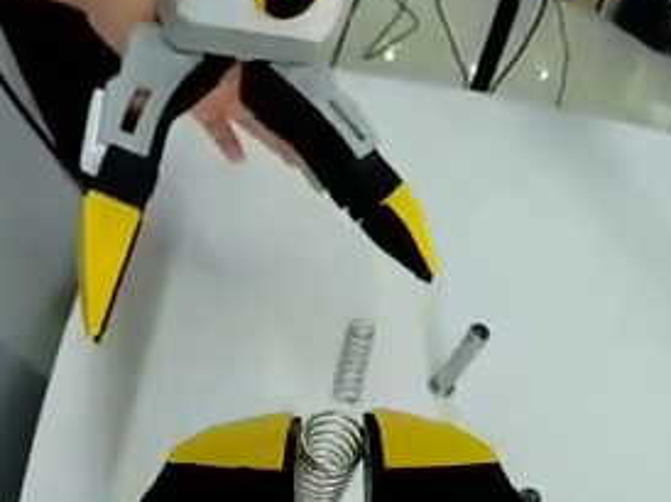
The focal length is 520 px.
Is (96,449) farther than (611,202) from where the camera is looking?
No

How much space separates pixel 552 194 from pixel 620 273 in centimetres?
10.6

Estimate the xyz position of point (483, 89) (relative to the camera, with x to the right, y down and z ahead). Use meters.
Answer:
(0.253, -0.268, 0.820)

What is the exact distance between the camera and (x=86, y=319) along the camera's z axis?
15.5cm

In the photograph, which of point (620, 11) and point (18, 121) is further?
point (620, 11)

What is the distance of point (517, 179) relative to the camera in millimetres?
472

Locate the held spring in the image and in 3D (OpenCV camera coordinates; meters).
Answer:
(334, 456), at (0.000, 0.050, 0.118)

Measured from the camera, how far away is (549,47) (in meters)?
3.095

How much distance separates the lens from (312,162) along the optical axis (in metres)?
0.256

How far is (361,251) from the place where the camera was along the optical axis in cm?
36.5

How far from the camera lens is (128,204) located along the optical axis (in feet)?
0.561

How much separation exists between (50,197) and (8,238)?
45mm

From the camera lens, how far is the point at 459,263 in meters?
0.376

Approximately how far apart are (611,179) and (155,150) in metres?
0.497

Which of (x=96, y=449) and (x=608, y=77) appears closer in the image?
(x=96, y=449)

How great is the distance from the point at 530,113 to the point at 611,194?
0.153 meters

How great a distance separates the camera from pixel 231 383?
274 mm

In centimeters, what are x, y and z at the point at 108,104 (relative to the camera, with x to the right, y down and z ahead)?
(-8.7, -5.5, 18.0)
